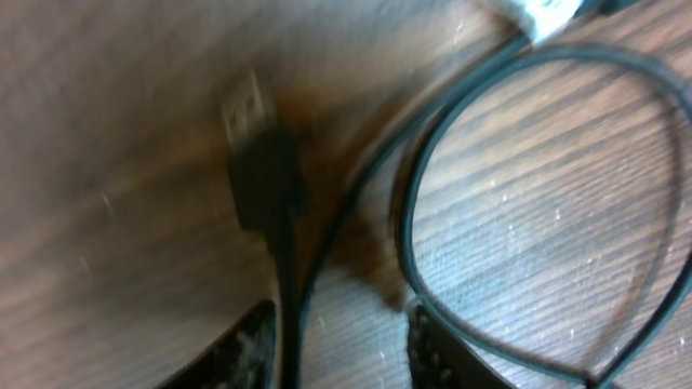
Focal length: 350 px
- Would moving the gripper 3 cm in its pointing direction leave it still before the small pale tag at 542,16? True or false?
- false
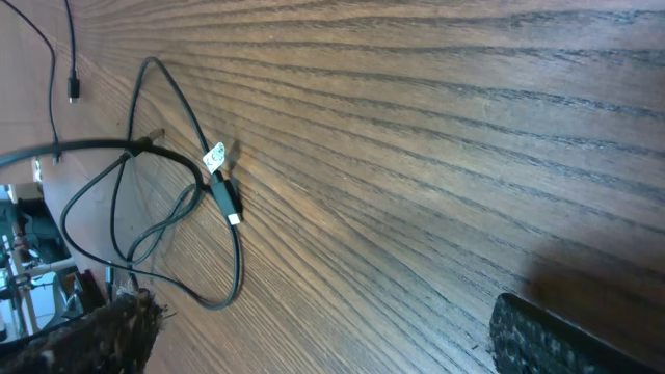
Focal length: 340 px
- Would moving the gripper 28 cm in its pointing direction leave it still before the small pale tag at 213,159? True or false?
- false
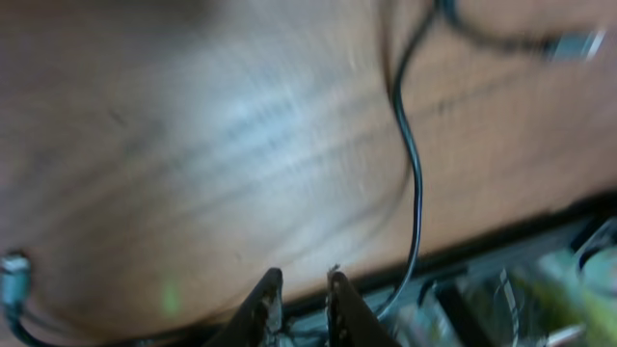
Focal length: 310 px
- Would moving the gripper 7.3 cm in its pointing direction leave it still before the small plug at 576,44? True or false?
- true
